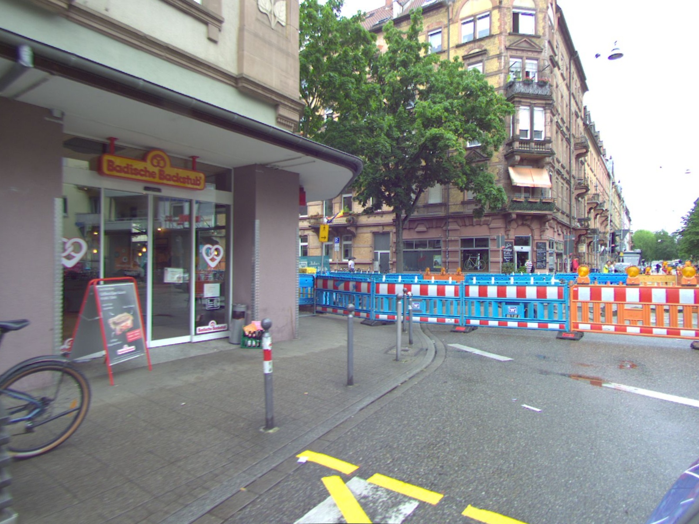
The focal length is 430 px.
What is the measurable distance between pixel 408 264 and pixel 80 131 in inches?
1052

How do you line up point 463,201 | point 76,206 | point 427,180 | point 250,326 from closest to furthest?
point 250,326 < point 76,206 < point 427,180 < point 463,201

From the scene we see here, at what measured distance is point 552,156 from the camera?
93.0 ft

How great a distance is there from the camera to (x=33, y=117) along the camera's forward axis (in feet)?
15.2

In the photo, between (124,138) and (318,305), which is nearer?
(124,138)

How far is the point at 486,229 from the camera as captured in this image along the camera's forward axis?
27.7m

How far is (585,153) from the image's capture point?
38.9m

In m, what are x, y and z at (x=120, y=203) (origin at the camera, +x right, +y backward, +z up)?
(-7.47, -14.13, 1.84)

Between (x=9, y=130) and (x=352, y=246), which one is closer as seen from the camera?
(x=9, y=130)

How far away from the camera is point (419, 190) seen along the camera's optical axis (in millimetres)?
25156

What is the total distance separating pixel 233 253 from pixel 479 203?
1933 centimetres

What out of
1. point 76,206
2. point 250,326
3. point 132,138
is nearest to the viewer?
point 132,138

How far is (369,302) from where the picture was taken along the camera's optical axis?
1762 cm

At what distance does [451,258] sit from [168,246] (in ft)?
67.3

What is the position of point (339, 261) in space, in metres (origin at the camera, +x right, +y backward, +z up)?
(-0.81, -34.43, 0.05)

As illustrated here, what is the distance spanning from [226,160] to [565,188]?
108ft

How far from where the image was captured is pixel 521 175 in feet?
86.7

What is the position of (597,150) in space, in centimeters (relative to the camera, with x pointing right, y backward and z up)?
(3039, -5290, 1313)

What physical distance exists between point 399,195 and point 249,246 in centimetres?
1712

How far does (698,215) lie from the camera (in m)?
72.9

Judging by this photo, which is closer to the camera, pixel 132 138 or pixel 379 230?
pixel 132 138

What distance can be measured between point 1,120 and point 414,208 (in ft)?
71.9

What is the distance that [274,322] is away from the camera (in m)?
7.55
